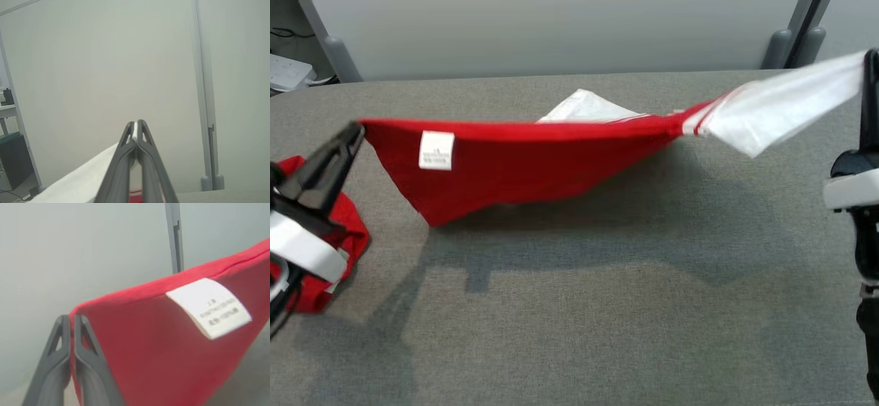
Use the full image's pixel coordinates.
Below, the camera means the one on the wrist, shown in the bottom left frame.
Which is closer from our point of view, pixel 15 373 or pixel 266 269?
pixel 266 269

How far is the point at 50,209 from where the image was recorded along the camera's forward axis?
60.1cm

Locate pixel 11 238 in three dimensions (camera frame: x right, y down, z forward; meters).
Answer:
(-0.339, -0.185, 0.557)

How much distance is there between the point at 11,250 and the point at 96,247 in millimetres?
273

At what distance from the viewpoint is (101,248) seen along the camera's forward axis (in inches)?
29.21

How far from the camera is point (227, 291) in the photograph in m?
0.117

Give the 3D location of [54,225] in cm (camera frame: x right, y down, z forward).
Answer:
(-23.4, -23.4, 62.2)

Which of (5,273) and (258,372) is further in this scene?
(5,273)

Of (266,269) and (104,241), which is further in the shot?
(104,241)

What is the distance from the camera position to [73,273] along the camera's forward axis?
70.8 cm

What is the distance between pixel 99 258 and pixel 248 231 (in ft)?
2.305

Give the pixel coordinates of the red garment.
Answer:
(171, 354)

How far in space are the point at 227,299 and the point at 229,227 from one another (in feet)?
3.343

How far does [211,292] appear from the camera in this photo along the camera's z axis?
0.116 m

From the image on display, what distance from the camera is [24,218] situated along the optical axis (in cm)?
56.2

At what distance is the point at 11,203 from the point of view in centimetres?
52.8

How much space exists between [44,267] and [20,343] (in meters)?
0.265

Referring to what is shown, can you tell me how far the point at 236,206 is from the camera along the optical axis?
0.999 meters
